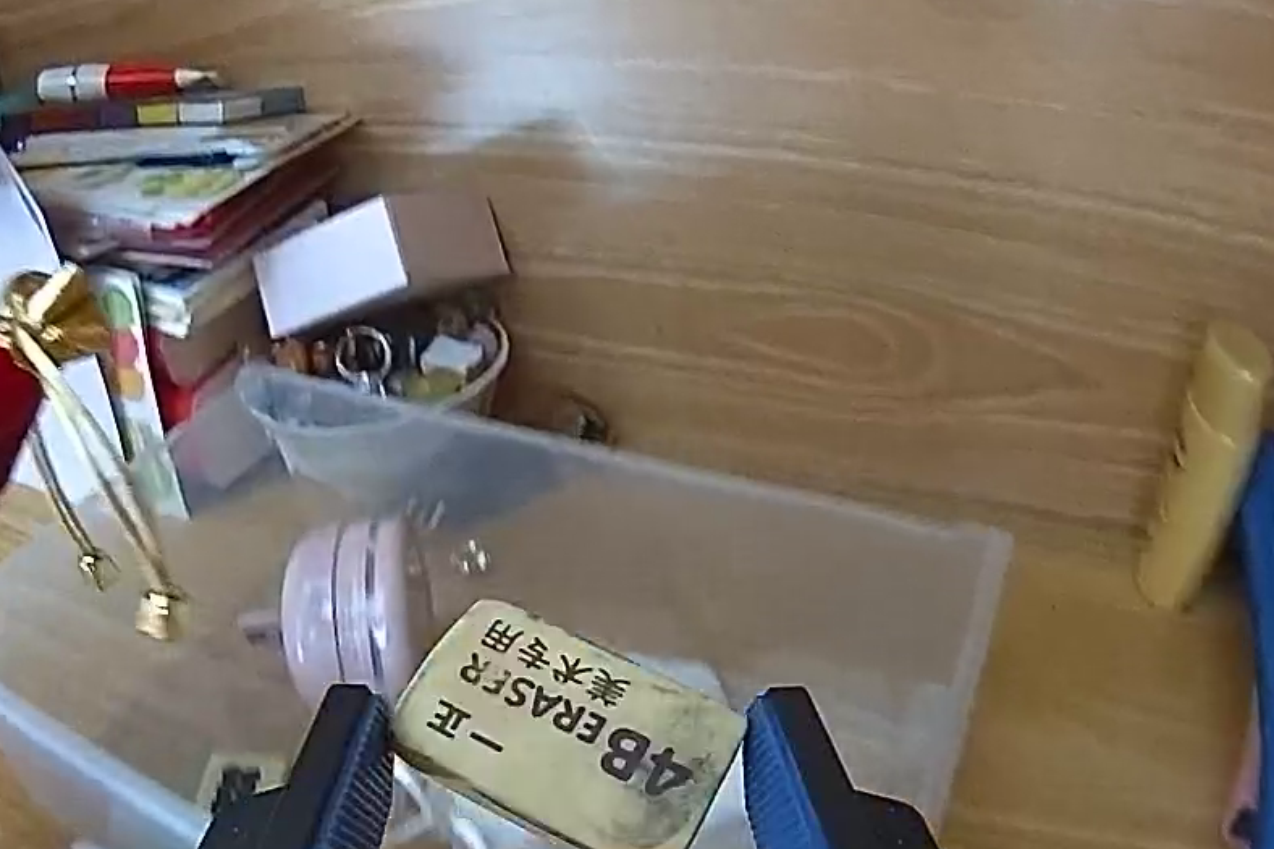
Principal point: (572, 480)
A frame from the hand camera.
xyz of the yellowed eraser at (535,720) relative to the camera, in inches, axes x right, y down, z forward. (-0.1, 1.2, 4.6)
